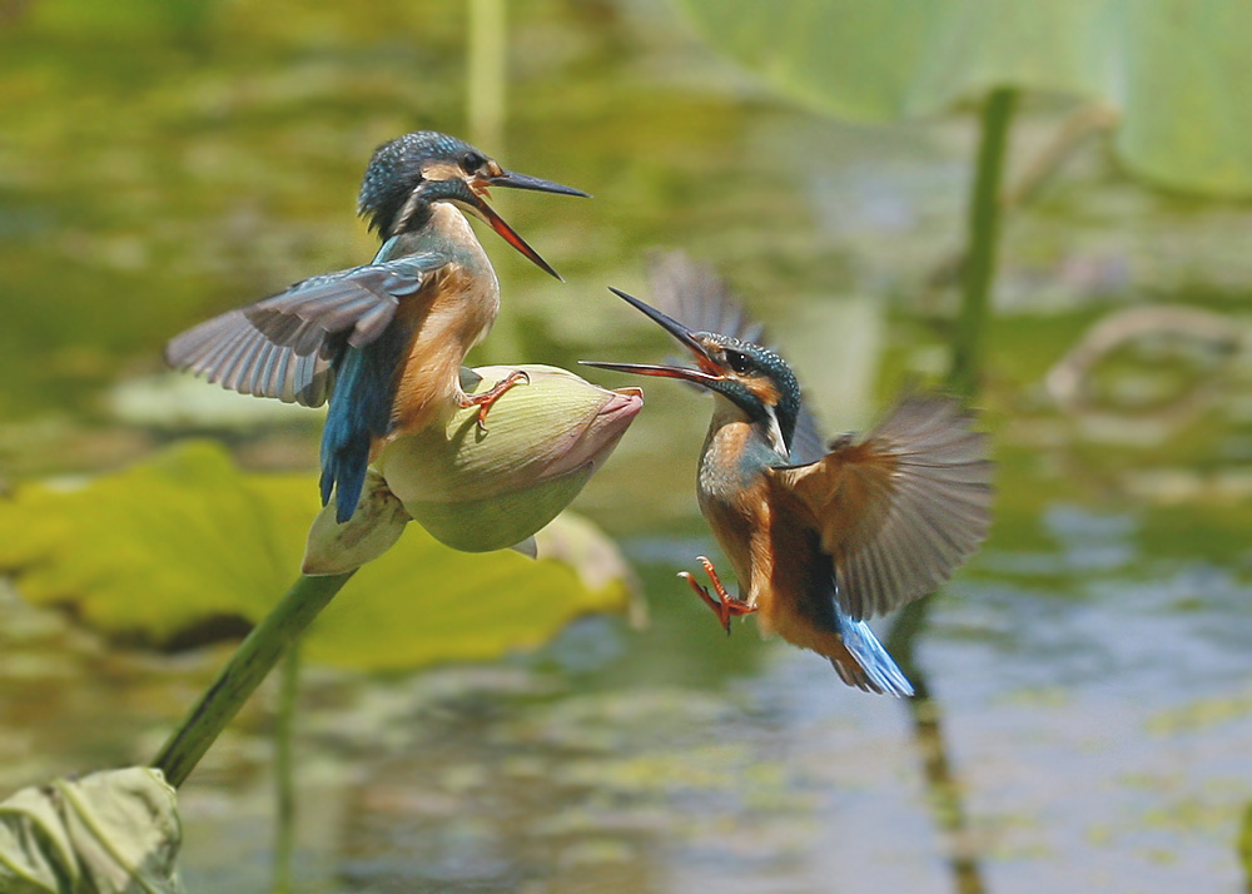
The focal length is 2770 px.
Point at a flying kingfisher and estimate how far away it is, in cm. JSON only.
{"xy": [820, 493], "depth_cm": 91.2}
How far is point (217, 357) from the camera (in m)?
0.811
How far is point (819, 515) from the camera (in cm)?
92.1
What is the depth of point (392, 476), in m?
0.852
